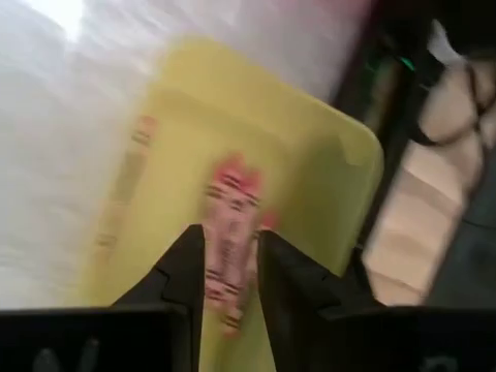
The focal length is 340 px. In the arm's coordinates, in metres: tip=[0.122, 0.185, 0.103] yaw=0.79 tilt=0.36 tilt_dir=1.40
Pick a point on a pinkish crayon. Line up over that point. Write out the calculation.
Pinkish crayon: at (230, 223)
Spot straight below the gripper: (167, 191)
Error right in the picture ≈ 0.039 m
Error up in the picture ≈ -0.021 m
Picture right, in the arm's axes = (cos(yaw), sin(yaw)) = (cos(0.79), sin(0.79)) = (0.704, 0.710)
Picture up, in the arm's axes = (-sin(yaw), cos(yaw)) = (-0.710, 0.704)
Move = error right × picture right + error up × picture up = 0.039 × (0.704, 0.710) + (-0.021) × (-0.710, 0.704) = (0.042, 0.013) m
New position = tip + move = (0.122, 0.185) + (0.042, 0.013) = (0.164, 0.198) m
Distance to move = √(0.042² + 0.013²) = 0.044 m
Lined up before the move (within 0.02 m)? 0.044 ≥ 0.02, so no
